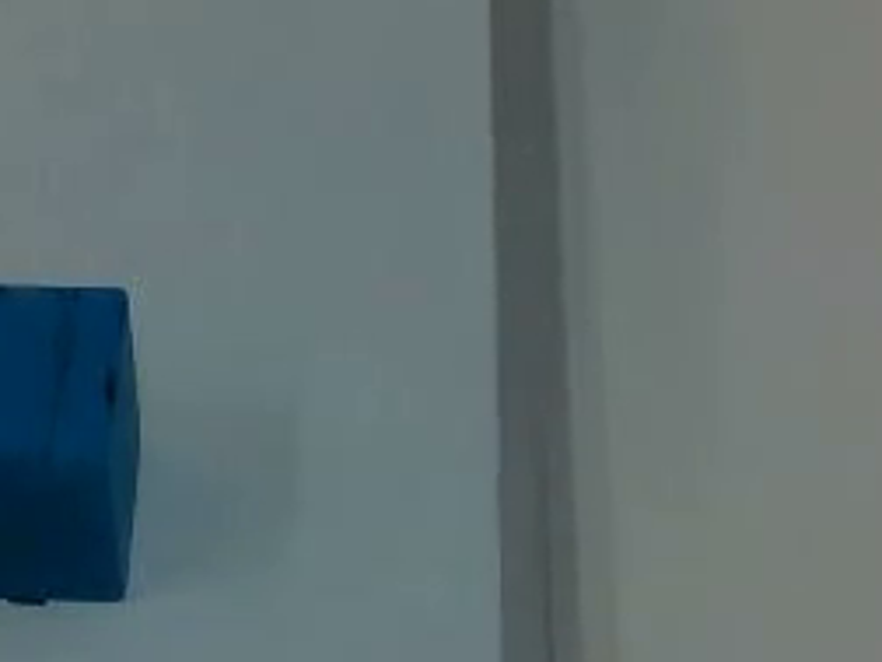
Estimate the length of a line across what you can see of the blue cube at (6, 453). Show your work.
Actual size ≈ 6.7 cm
Edges: (2, 596), (11, 288)
Apparent size = √((11 - 2)² + (596 - 288)²) = 308 px
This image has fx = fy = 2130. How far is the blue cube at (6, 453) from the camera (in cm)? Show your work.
Distance from the camera = focal length × actual size / apparent size = 2130 × 6.7 / 308 = 46.3 cm
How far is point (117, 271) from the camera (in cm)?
53.3
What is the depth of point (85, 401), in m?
0.437
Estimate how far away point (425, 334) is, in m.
0.516
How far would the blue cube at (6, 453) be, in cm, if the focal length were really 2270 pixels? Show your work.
Distance from the camera = focal length × actual size / apparent size = 2270 × 6.7 / 308 = 49.4 cm
